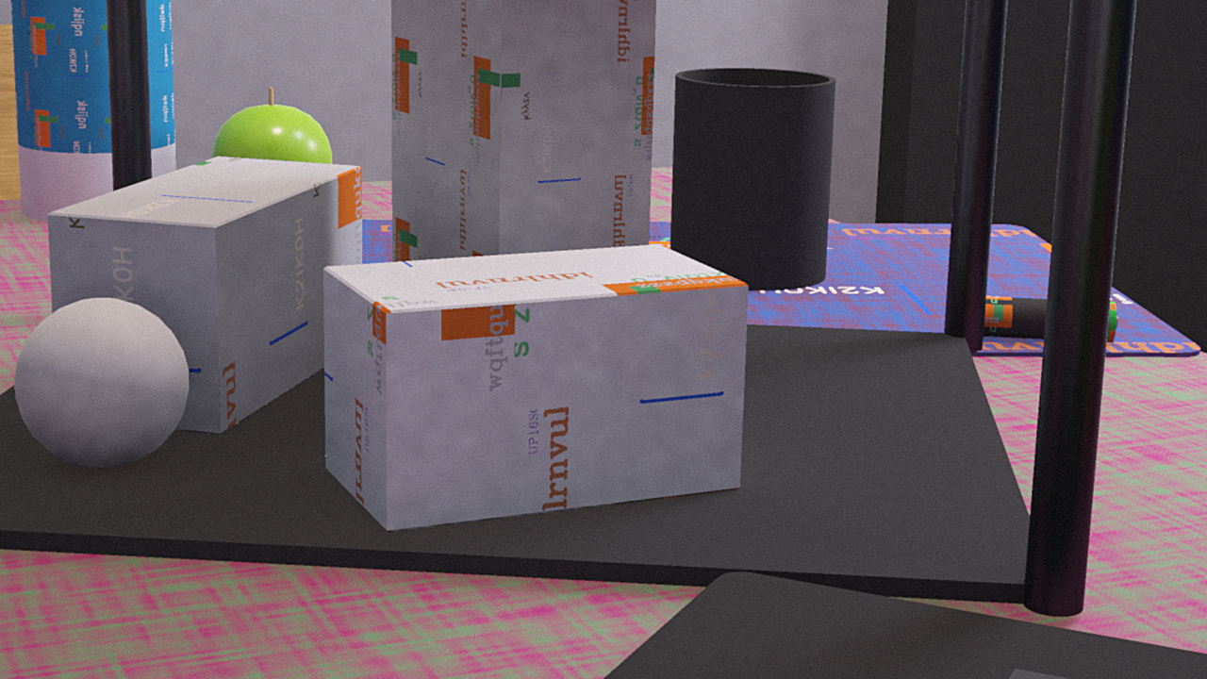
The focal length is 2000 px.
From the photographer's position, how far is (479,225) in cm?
74.0

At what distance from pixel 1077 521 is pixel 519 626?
16.2 cm

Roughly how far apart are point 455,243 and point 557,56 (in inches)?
3.38

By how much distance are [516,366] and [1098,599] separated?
0.623 feet

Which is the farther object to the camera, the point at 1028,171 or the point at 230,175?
the point at 1028,171

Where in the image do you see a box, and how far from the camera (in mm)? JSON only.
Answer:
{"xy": [532, 382], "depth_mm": 626}

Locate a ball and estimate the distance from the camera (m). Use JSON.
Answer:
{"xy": [101, 383], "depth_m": 0.643}

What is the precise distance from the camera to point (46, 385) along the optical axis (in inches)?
25.39

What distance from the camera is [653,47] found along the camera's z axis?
2.427ft

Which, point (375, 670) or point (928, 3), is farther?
point (928, 3)

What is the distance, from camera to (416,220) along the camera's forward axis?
31.13 inches

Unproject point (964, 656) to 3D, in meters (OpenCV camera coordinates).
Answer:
(0.095, 0.083, 0.526)

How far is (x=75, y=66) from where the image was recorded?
3.614ft

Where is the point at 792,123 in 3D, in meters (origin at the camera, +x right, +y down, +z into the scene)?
(0.092, -0.105, 0.970)

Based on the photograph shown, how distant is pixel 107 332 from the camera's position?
64.9 centimetres

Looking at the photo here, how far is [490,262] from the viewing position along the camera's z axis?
2.202 feet

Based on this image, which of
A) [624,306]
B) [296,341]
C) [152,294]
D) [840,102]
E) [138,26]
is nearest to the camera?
[624,306]

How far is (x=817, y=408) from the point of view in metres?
0.76

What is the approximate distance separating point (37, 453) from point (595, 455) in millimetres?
197
